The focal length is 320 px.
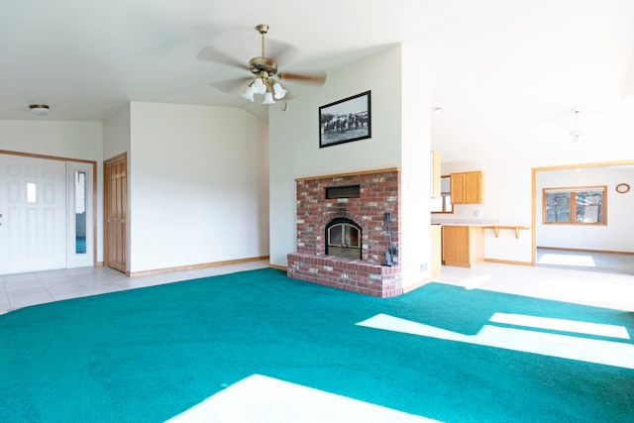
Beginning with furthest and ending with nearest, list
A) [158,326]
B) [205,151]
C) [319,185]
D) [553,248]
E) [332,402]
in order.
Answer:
[553,248], [205,151], [319,185], [158,326], [332,402]

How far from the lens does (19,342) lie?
2598 millimetres

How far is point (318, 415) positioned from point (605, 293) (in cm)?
440

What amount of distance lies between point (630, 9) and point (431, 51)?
176 cm

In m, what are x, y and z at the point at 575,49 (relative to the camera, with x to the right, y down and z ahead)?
(2.82, -1.77, 3.50)

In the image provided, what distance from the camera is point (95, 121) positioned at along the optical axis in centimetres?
625

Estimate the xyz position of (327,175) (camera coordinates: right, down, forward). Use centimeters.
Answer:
(15, -52, 467)

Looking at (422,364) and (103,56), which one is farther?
(103,56)

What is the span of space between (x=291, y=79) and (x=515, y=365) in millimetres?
3190

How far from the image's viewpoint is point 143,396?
1.83 m

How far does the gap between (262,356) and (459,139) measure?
5.69m

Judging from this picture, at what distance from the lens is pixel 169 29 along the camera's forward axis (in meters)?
3.19

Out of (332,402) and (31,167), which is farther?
(31,167)

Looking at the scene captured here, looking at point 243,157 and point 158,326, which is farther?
point 243,157

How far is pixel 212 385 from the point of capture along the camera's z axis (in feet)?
6.35

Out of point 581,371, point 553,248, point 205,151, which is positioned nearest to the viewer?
point 581,371

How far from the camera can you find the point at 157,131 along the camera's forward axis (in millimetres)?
5496

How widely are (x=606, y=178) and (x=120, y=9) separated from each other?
11202 mm

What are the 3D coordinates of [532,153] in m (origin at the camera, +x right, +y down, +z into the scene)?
(4.27, -1.16, 6.36)

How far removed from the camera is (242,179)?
663 cm

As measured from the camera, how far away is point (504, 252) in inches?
262

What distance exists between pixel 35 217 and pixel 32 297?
96.1 inches

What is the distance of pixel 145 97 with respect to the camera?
5.14 meters
